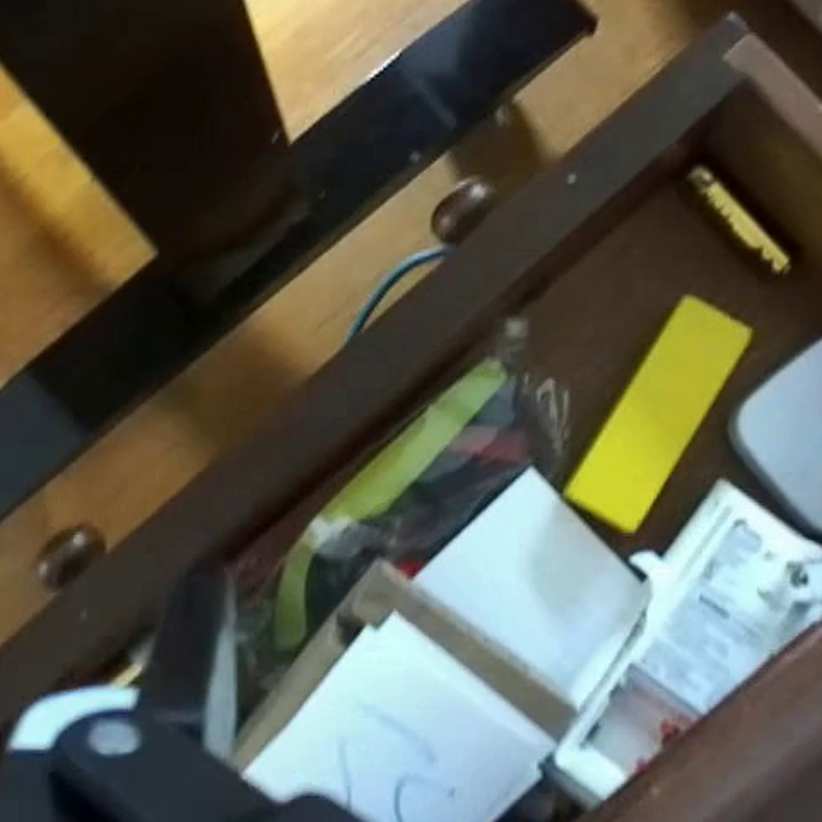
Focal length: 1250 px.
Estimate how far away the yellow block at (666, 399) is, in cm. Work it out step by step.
Real span ≈ 8.7 cm
Edges: (596, 517), (719, 310)
Span in pixels = √((719 - 596)² + (517 - 310)²) = 241 px
Distance = focal length · real span / span in pixels = 1250 · 8.7 / 241 = 45.1 cm
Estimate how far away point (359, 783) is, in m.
0.40
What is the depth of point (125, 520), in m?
1.03
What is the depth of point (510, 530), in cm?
43.1
